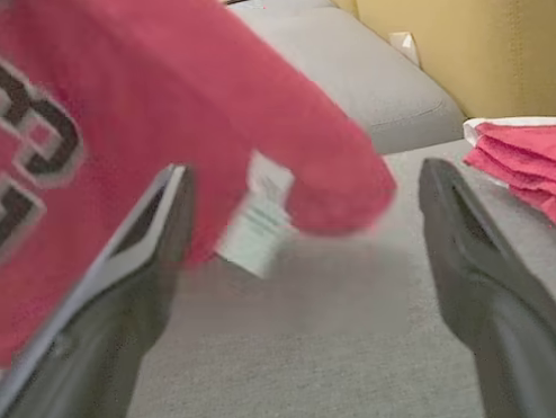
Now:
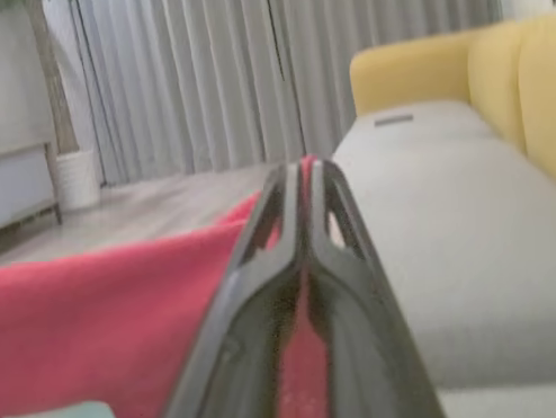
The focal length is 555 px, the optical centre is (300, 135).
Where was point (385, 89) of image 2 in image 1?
out of view
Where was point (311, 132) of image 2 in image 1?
hidden
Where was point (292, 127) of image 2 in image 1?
hidden
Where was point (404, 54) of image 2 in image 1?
out of view
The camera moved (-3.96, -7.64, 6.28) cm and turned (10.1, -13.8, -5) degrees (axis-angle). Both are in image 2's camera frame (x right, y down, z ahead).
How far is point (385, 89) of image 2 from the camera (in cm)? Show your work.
Match in image 1: out of view, so can't triangulate
Estimated depth ~ 298.1 cm
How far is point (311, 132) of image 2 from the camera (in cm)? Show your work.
Match in image 1: hidden, so can't triangulate
Estimated depth ~ 401.3 cm
